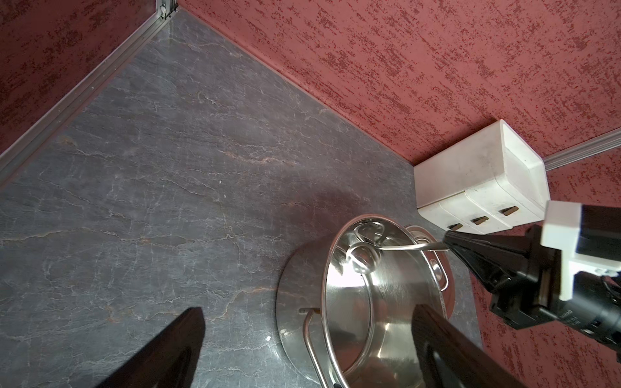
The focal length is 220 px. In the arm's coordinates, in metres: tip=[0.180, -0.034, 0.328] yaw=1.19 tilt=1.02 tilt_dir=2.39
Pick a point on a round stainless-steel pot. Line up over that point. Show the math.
Round stainless-steel pot: at (343, 311)
Spot straight below the gripper: (205, 308)
Error right in the picture ≈ 0.275 m
Error up in the picture ≈ -0.009 m
Picture right, in the arm's axes = (cos(yaw), sin(yaw)) = (cos(1.19), sin(1.19)) = (0.372, 0.928)
Picture up, in the arm's axes = (-sin(yaw), cos(yaw)) = (-0.928, 0.372)
Move = error right * picture right + error up * picture up = 0.275 * (0.372, 0.928) + (-0.009) * (-0.928, 0.372) = (0.111, 0.252) m
Target = tip + move = (0.180, -0.034) + (0.111, 0.252) = (0.291, 0.218) m
Length of the move = sqrt(0.111^2 + 0.252^2) = 0.275 m
Lined up to begin with (within 0.02 m)? 0.275 >= 0.02, so no
